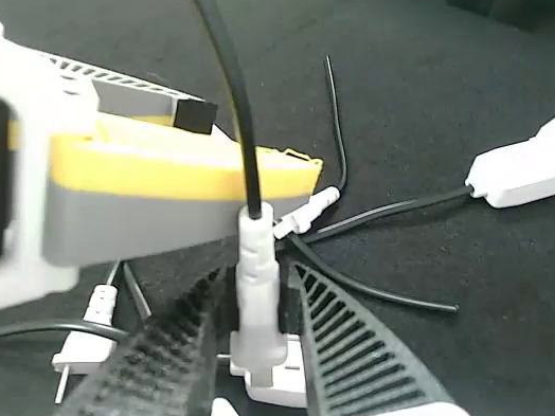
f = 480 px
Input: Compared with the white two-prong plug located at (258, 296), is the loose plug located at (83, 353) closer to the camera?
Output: no
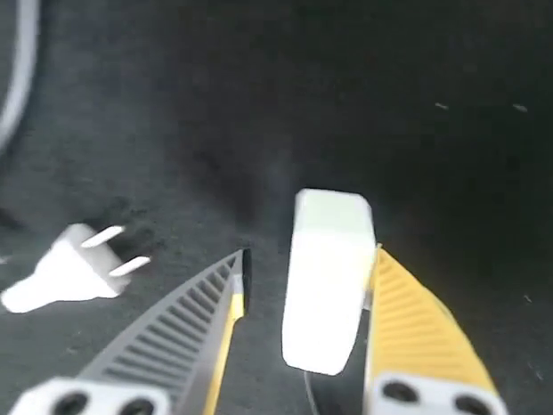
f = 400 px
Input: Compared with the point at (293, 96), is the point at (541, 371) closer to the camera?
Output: no
